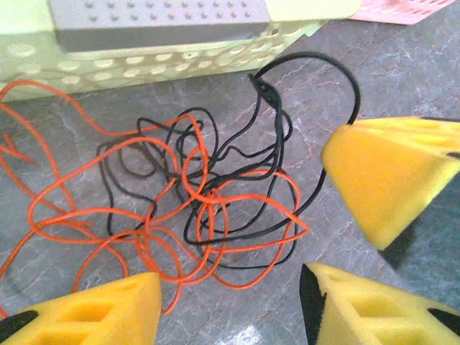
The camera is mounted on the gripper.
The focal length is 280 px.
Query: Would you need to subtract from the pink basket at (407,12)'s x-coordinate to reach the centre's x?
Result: yes
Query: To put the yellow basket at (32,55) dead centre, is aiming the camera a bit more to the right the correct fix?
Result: no
